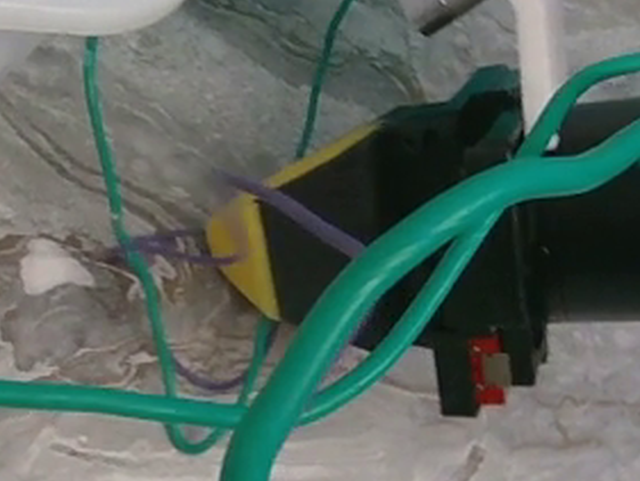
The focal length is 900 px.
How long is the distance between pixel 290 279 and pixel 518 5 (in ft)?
0.30

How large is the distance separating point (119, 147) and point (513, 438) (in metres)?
0.17

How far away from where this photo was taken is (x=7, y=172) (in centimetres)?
25.7

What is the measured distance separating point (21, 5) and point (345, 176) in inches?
4.12

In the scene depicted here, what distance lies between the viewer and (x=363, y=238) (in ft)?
0.78

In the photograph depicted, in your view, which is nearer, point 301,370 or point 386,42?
point 301,370

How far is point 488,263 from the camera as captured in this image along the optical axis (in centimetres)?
20.5

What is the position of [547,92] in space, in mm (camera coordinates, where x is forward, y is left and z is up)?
(211, -50, 33)

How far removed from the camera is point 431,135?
0.23m

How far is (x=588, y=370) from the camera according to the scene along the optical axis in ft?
1.18

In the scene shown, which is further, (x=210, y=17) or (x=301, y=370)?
(x=210, y=17)

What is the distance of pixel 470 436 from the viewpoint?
0.30 meters

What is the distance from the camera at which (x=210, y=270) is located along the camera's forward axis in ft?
0.92

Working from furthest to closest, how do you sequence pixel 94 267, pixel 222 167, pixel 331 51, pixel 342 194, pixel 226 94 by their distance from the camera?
pixel 331 51 > pixel 226 94 > pixel 222 167 > pixel 94 267 > pixel 342 194

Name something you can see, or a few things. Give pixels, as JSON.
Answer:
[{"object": "green cable", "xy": [358, 299]}]

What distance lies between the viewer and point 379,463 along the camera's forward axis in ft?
0.91

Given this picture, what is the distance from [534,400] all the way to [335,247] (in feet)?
0.42

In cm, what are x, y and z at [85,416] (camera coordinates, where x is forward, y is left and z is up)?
(23.0, 6.2, -4.7)
